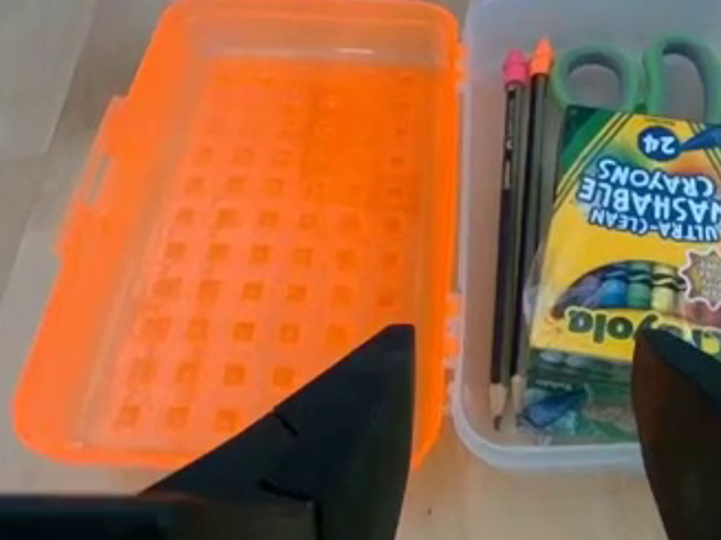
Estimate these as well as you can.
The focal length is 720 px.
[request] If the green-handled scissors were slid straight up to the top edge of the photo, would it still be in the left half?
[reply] No.
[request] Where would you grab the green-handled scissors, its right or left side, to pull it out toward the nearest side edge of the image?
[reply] Right.
